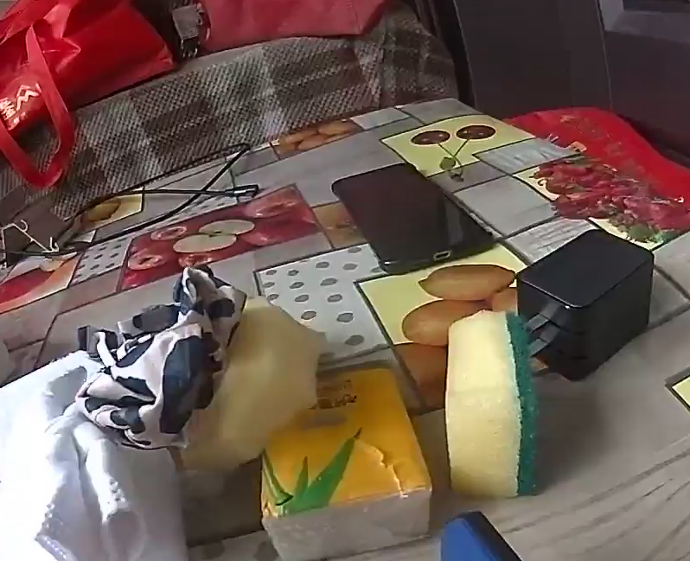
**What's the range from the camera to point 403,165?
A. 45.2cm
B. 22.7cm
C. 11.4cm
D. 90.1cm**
A

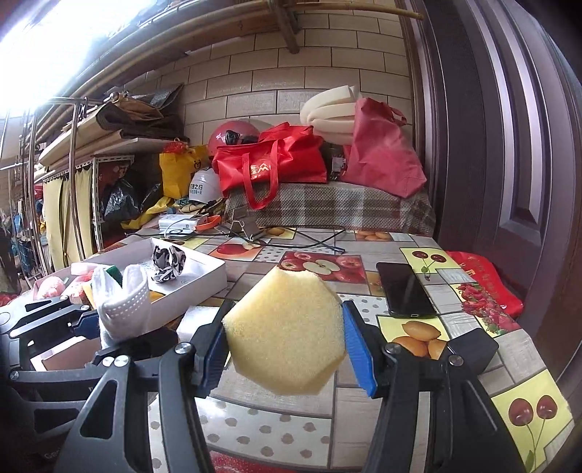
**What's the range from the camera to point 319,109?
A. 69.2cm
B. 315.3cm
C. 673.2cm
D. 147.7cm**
A

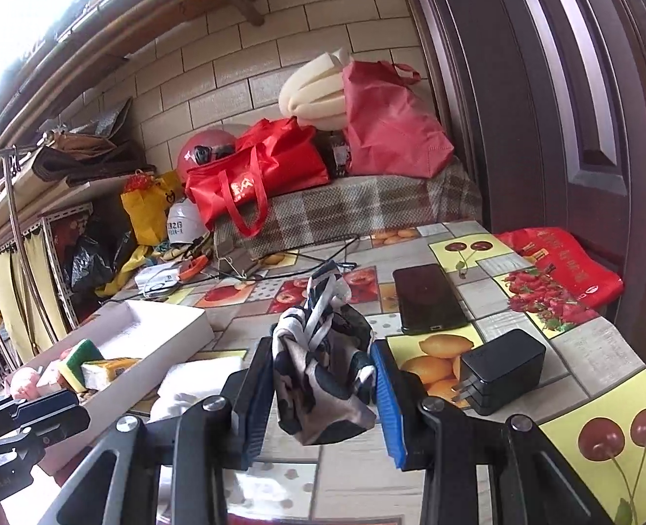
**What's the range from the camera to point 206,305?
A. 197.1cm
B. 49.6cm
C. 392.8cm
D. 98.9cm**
B

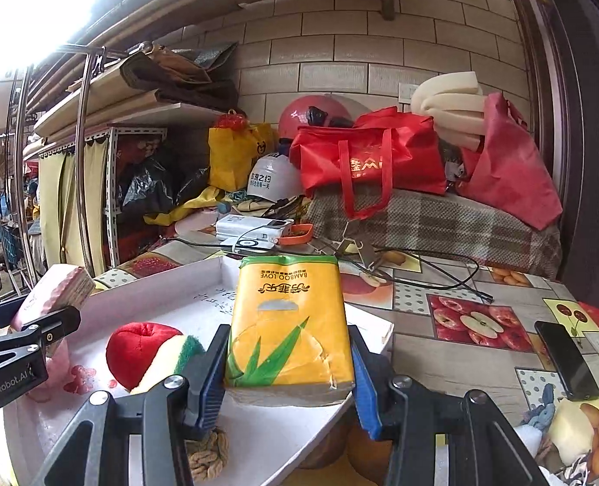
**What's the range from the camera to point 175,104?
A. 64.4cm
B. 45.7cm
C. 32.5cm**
A

